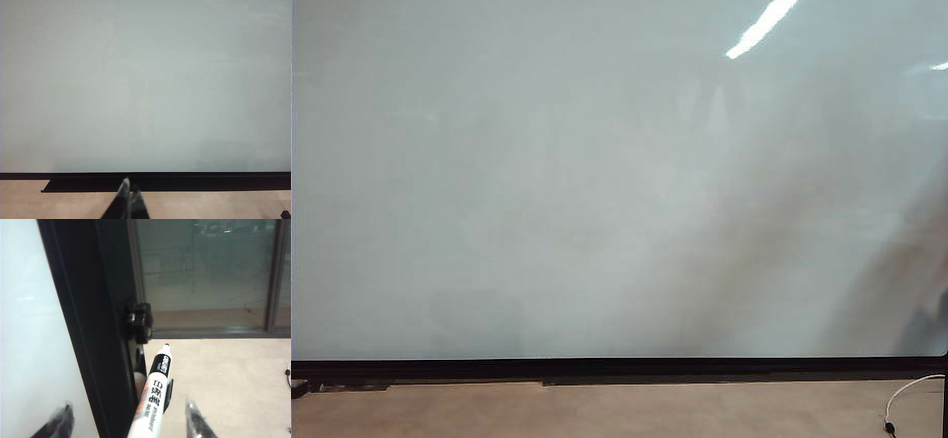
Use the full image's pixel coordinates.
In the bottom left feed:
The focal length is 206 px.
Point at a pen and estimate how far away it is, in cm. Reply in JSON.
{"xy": [153, 399], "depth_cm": 11.8}
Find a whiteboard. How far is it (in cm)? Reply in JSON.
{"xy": [27, 333], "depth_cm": 12.8}
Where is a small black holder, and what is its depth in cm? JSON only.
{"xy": [168, 394], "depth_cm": 13.0}
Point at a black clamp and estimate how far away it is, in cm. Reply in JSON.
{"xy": [139, 321], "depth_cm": 10.5}
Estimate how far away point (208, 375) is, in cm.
138.1
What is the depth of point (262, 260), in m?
1.533
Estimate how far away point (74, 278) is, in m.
0.090
